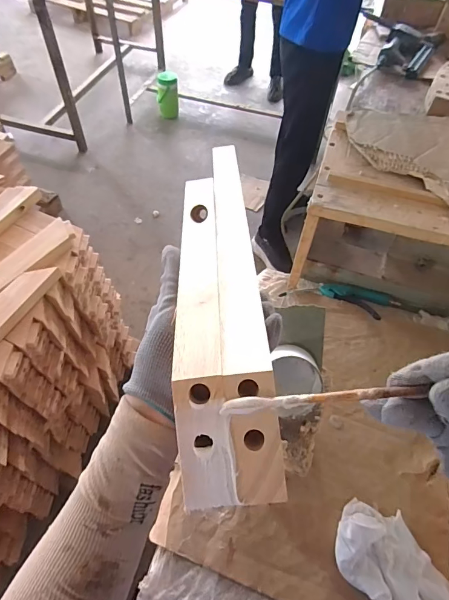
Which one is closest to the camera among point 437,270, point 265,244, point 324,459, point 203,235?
point 203,235

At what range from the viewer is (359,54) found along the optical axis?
1.45 metres

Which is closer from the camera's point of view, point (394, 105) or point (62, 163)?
point (394, 105)

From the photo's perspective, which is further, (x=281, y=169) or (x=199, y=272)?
(x=281, y=169)

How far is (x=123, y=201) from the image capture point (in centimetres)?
208.9

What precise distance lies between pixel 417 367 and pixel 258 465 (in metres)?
0.10

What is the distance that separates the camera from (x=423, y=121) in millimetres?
766

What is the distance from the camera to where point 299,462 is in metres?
0.49

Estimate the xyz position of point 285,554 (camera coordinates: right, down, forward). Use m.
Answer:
(0.088, 0.370, 0.553)

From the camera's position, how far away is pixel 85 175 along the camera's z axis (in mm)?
2237

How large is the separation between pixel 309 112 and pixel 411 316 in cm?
100.3

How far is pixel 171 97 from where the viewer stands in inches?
103.05

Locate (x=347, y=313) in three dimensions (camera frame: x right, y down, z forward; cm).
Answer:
(25.8, 2.8, 80.6)

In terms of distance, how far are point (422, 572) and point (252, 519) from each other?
248 millimetres

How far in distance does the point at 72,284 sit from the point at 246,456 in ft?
2.47

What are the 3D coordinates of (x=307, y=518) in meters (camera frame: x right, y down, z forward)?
(0.127, 0.332, 0.579)

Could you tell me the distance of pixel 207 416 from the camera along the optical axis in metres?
0.21

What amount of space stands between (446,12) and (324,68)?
2.073 ft

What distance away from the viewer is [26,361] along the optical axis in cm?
76.5

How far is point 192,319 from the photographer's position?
0.25m

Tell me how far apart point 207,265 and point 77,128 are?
2449 mm

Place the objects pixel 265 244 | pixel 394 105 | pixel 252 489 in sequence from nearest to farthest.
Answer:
pixel 252 489
pixel 394 105
pixel 265 244

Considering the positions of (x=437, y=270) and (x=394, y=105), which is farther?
(x=394, y=105)
